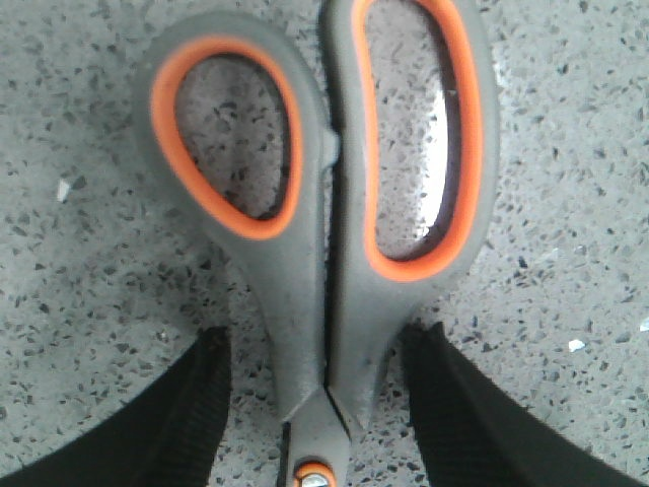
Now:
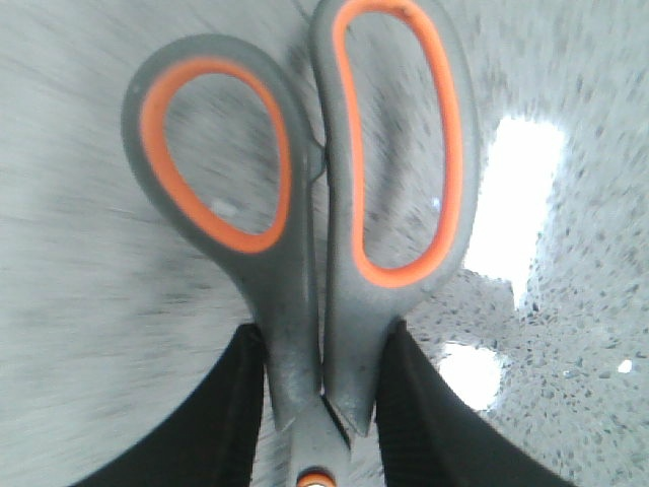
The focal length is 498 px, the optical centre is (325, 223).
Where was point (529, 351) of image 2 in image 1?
[522, 323]
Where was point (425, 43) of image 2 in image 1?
moved
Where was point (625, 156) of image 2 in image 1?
[626, 31]
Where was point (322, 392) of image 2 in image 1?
moved
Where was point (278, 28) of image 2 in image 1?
out of view
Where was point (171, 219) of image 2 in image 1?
moved
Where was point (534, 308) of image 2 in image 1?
[523, 265]
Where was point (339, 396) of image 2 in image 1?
moved
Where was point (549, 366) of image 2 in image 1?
[549, 339]
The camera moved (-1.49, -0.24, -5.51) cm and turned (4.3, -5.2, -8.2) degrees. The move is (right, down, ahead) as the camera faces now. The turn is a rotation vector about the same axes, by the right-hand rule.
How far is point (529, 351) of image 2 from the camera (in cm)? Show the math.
In image 1: (522, 323)
Lens distortion: small
Without the rotation = (522, 323) rotated by (-4.3, 5.2, 8.2) degrees = (561, 400)
Shift in y = 400 − 351 = 49 px
Pixels from centre = 400 − 223 = 177 px
Depth = (focal length × move down − pixels from centre × move ahead) ÷ shift = (498 × (-0.24) − 177 × (-5.51)) ÷ 49 = (-119.52 − (-975.27)) ÷ 49 = 855.75 ÷ 49 = 17.5 cm
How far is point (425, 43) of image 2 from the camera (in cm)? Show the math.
In image 1: it moved, so can't triangulate
Depth ≈ 11.0 cm
